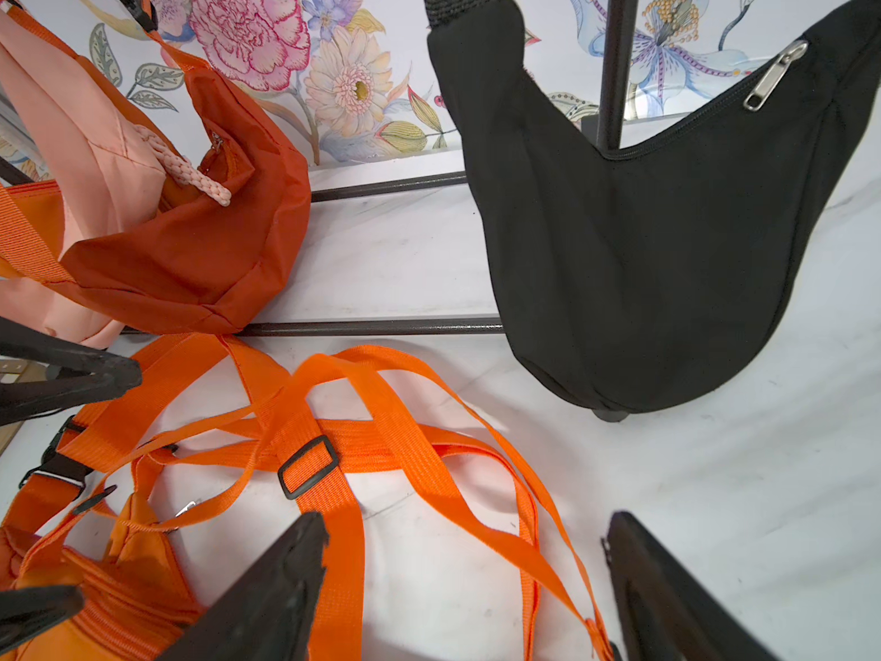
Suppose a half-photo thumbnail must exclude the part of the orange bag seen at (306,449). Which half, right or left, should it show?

right

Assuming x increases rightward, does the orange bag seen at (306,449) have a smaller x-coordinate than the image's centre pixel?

yes

